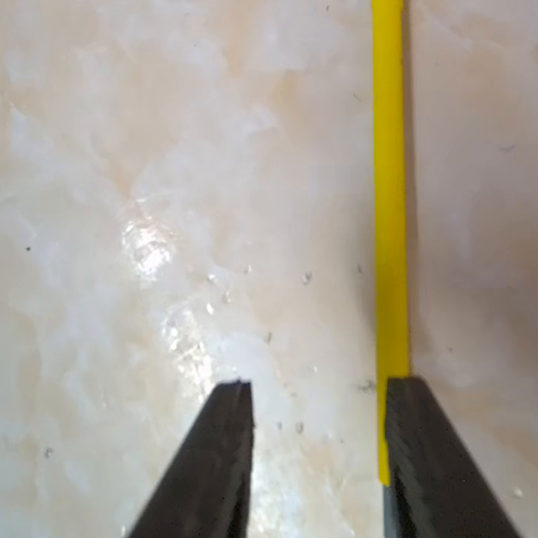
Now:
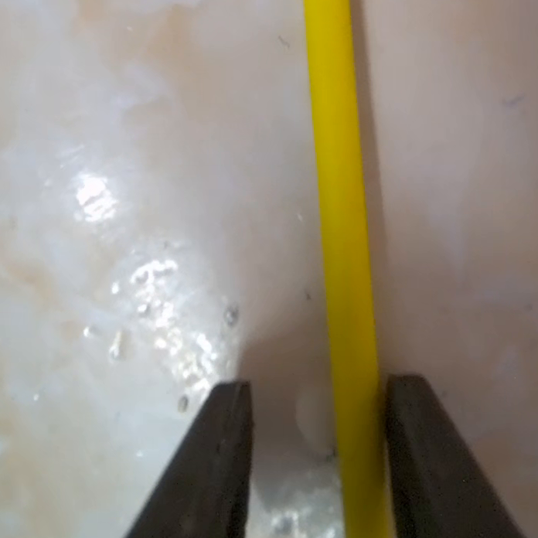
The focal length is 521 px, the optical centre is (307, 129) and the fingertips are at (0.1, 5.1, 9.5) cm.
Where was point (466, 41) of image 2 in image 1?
[478, 107]
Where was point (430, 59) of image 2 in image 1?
[453, 116]
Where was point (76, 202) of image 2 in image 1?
[212, 191]
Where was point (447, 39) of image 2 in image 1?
[465, 104]
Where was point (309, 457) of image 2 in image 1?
[352, 384]
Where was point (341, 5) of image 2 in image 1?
[395, 77]
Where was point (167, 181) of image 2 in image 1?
[271, 182]
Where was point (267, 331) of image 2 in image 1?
[330, 290]
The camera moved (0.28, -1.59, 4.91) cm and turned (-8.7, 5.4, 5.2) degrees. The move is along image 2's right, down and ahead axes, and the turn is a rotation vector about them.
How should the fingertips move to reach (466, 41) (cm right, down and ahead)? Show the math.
In image 1: (478, 107)
Lens distortion: small
Corrected for the turn = (478, 107) rotated by (8.7, -5.4, -5.2) degrees = (422, 15)
Shift in x = 422 - 466 = -44 px
Pixels from centre = 422 - 307 = 115 px
Depth = (focal length · move right - pixels from centre · move ahead) / shift = (521 · 0.28 - 115 · 4.91) / (-44) = (145.88 - 564.65) / (-44) = -418.77 / (-44) = 9.5 cm
Right of the camera = (x - centre x) · depth / focal length = (466 - 307) · 9.5 / 521 = 2.9 cm
Down from the camera = (y - centre y) · depth / focal length = (41 - 129) · 9.5 / 521 = -1.6 cm
From the fingertips = (right, down, depth) - fingertips = (2.9, -1.6, 9.5) - (0.1, 5.1, 9.5) = (2.8, -6.7, 0.0) cm
Would closing now pinch that exact spot? no
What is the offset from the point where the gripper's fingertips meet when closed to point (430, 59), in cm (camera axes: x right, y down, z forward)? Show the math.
In image 1: (453, 116)
Lens distortion: small
Corrected for the turn = (453, 116) rotated by (8.7, -5.4, -5.2) degrees = (398, 26)
Shift in y = 26 - 59 = -33 px
Pixels from centre = 26 - 129 = -103 px
Depth = (focal length · move down - pixels from centre · move ahead) / shift = (521 · (-1.59) - (-103) · 4.91) / (-33) = (-828.39 - (-505.73)) / (-33) = -322.66 / (-33) = 9.8 cm
Right of the camera = (x - centre x) · depth / focal length = (430 - 307) · 9.8 / 521 = 2.3 cm
Down from the camera = (y - centre y) · depth / focal length = (59 - 129) · 9.8 / 521 = -1.3 cm
From the fingertips = (right, down, depth) - fingertips = (2.3, -1.3, 9.8) - (0.1, 5.1, 9.5) = (2.2, -6.4, 0.3) cm
Would closing now pinch that exact spot? no
